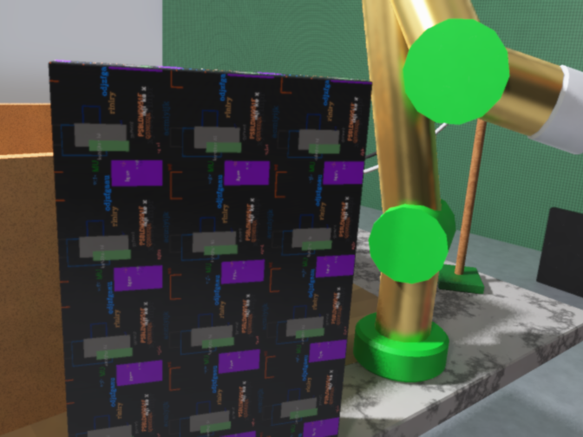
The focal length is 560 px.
**Distance, the surface at column 245, row 239 to the surface at column 114, row 306?**
Somewhere around 9 centimetres.

**Distance of the surface at column 396, row 160 from the lens?**
Maybe 52 centimetres.

**Work out whether the surface at column 378, row 0 or the surface at column 245, row 239 is the more distant one.**
The surface at column 378, row 0 is further away.

**How far does the camera sit from the surface at column 114, row 306?**
35 centimetres or so.

**Range to the surface at column 430, row 123?**
52 centimetres, roughly.

